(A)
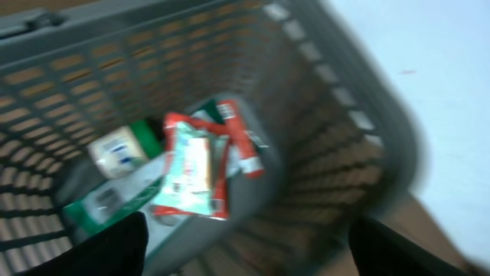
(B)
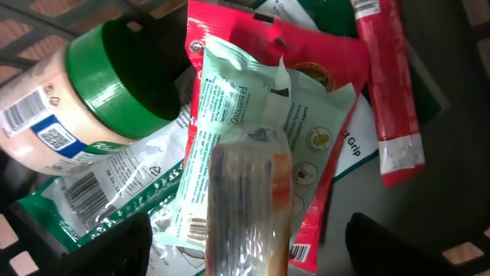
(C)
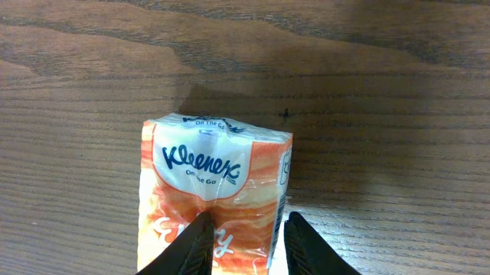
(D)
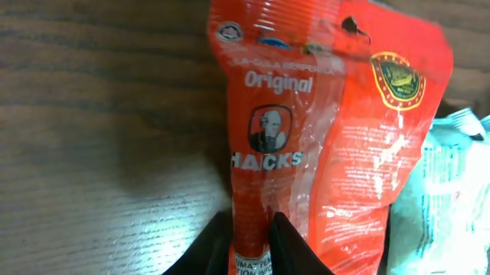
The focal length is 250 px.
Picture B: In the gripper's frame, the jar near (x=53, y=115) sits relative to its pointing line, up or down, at 2.8 cm up.
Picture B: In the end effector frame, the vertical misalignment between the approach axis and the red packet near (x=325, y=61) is 4.7 cm up.
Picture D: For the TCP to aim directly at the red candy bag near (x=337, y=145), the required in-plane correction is 4.1 cm to the right and 2.0 cm up.
